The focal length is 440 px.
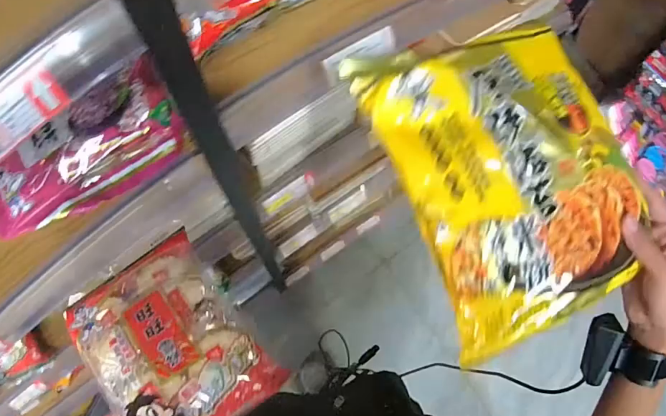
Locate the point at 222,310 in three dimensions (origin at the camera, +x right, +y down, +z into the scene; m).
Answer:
(-0.114, 0.104, 0.438)

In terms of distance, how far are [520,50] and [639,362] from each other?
1.009ft

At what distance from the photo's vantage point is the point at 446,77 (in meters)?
0.335

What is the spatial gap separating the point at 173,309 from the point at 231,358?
8.3 centimetres

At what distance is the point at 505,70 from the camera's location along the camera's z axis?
33.6 centimetres

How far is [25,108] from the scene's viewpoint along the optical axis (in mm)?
218

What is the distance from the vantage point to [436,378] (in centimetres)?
145.9

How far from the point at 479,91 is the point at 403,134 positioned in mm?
71

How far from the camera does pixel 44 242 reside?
0.409 m

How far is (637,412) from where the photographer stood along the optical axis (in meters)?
0.320

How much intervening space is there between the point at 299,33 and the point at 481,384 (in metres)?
1.432

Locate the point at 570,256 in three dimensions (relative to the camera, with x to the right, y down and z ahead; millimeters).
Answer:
(185, 31, 307)

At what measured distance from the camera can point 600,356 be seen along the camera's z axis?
35.7cm

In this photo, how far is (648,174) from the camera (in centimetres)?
147.6

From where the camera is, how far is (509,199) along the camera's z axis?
1.030 ft

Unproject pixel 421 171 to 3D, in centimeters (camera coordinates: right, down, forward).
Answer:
(7.0, -2.9, 34.4)
